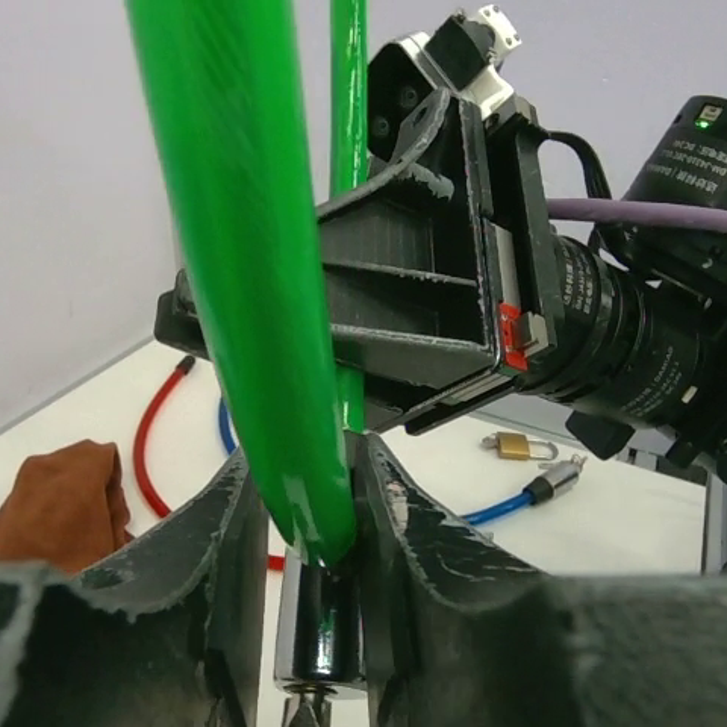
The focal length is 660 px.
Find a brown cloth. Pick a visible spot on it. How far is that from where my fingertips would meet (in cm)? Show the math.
Where the fingertips would meet: at (313, 447), depth: about 14.9 cm
Brown cloth: at (59, 521), depth: about 55.8 cm
Ahead = object depth - fingertip depth = 55.8 - 14.9 = 40.9 cm
Right of the fingertips: about -22.3 cm
Down from the fingertips: about 11.5 cm
Straight-line distance = sqrt(ahead^2 + right^2 + down^2) = sqrt(40.9^2 + (-22.3)^2 + 11.5^2) = 48.0 cm
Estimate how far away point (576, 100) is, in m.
0.649
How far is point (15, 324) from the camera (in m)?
0.751
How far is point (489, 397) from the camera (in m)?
0.194
